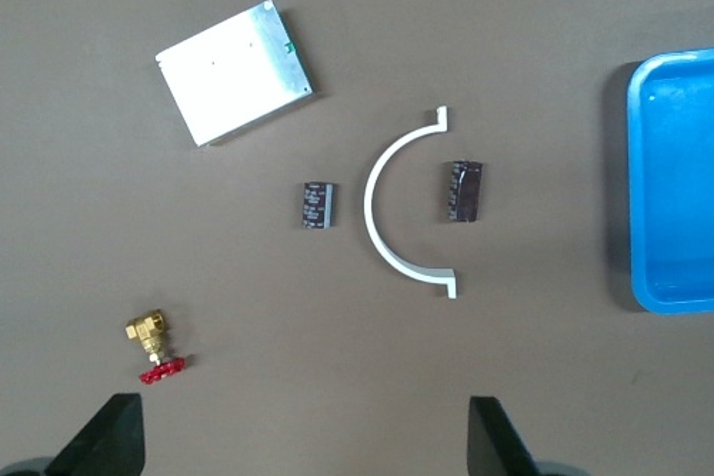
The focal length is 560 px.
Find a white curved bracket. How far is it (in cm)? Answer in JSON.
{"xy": [441, 276], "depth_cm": 58.6}
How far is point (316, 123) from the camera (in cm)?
59.0
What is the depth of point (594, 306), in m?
0.60
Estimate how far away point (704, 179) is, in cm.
57.3
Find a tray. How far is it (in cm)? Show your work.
Location: (709, 110)
Endpoints: (709, 49), (709, 309)
Apparent size = 309 - 49 = 260 px
Real size ~ 26.0 cm
Depth = focal length * real size / apparent size = 560 * 26.0 / 260 = 56.0 cm
